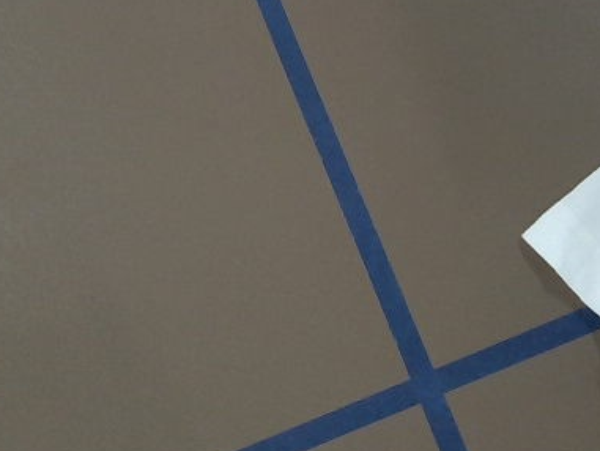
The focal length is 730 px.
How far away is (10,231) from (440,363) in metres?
0.189

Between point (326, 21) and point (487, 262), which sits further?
point (326, 21)

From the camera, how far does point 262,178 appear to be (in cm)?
30.9

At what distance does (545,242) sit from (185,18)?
182 millimetres

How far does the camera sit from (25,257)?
1.055ft

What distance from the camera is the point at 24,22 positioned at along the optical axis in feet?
1.104

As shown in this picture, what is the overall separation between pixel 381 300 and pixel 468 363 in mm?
42

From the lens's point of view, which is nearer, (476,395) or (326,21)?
(476,395)

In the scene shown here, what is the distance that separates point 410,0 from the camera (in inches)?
12.14

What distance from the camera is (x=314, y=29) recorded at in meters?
0.314

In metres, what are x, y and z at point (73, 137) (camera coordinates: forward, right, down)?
(0.325, -0.098, -0.038)

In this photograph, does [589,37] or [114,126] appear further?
[114,126]

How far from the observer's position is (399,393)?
11.37 inches

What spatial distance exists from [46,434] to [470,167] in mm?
203

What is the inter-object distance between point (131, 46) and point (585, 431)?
0.808 feet

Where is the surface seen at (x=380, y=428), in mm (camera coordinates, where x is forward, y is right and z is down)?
(288, 31, 79)

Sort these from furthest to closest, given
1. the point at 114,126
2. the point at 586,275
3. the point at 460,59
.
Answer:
the point at 114,126
the point at 460,59
the point at 586,275

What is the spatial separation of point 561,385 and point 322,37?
0.567 ft

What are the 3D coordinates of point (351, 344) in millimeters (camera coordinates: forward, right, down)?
(294, 21, 47)

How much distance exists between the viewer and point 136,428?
304 millimetres

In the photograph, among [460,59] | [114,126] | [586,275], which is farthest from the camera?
[114,126]

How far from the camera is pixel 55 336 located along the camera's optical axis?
1.033 ft

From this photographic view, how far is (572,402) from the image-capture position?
0.910 feet
